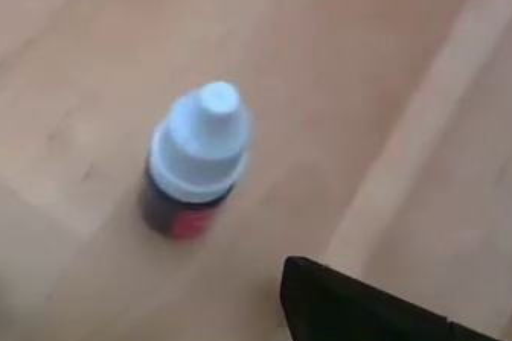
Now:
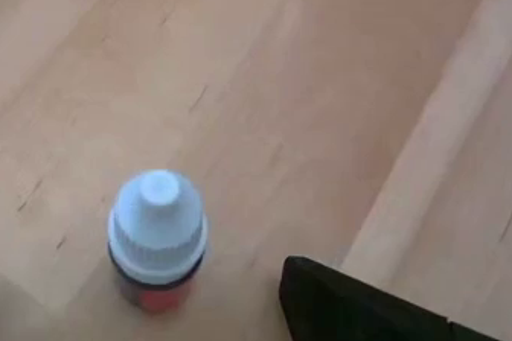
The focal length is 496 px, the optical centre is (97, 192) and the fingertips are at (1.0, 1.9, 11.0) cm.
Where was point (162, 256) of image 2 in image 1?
[205, 171]
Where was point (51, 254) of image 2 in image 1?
[78, 184]
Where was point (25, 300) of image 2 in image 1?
[51, 227]
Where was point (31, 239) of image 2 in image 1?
[58, 168]
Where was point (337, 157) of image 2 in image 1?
[349, 105]
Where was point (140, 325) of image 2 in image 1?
[162, 255]
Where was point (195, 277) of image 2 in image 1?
[224, 204]
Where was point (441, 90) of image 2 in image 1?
[448, 47]
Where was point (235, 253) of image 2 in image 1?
[255, 187]
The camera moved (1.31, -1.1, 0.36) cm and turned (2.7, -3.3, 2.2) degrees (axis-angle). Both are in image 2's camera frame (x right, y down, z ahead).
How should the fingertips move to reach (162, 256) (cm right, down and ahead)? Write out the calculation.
Same point in image 1: (205, 171)
Lens distortion: small
Without the rotation = (205, 171) rotated by (-2.7, 3.3, -2.2) degrees = (235, 190)
Shift in x = 235 - 162 = 73 px
Pixels from centre = 235 - 97 = 138 px
Depth = (focal length · move right - pixels from centre · move ahead) / shift = (496 · 1.31 - 138 · 0.36) / 73 = (649.76 - 49.68) / 73 = 600.08 / 73 = 8.2 cm
Right of the camera = (x - centre x) · depth / focal length = (162 - 97) · 8.2 / 496 = 1.1 cm
Down from the camera = (y - centre y) · depth / focal length = (256 - 192) · 8.2 / 496 = 1.1 cm
From the fingertips = (right, down, depth) - fingertips = (1.1, 1.1, 8.2) - (1.0, 1.9, 11.0) = (0.1, -0.8, -2.8) cm
Between the fingers? maybe
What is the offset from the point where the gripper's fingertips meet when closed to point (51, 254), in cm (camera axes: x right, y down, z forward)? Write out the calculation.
Same point in image 1: (78, 184)
Lens distortion: small
Without the rotation = (78, 184) rotated by (-2.7, 3.3, -2.2) degrees = (107, 208)
Shift in x = 107 - 51 = 56 px
Pixels from centre = 107 - 97 = 10 px
Depth = (focal length · move right - pixels from centre · move ahead) / shift = (496 · 1.31 - 10 · 0.36) / 56 = (649.76 - 3.6) / 56 = 646.16 / 56 = 11.5 cm
Right of the camera = (x - centre x) · depth / focal length = (51 - 97) · 11.5 / 496 = -1.1 cm
Down from the camera = (y - centre y) · depth / focal length = (254 - 192) · 11.5 / 496 = 1.4 cm
From the fingertips = (right, down, depth) - fingertips = (-1.1, 1.4, 11.5) - (1.0, 1.9, 11.0) = (-2.1, -0.5, 0.5) cm
Between the fingers? maybe
